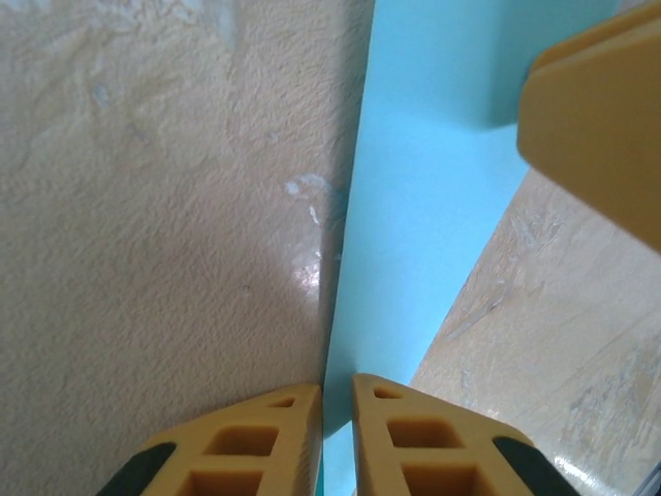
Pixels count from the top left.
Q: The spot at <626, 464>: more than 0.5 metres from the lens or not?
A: no
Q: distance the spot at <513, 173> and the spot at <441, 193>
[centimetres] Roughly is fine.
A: 3
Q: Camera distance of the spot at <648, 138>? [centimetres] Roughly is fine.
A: 5
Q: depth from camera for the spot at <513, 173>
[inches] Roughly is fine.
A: 4
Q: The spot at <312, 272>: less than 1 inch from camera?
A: no
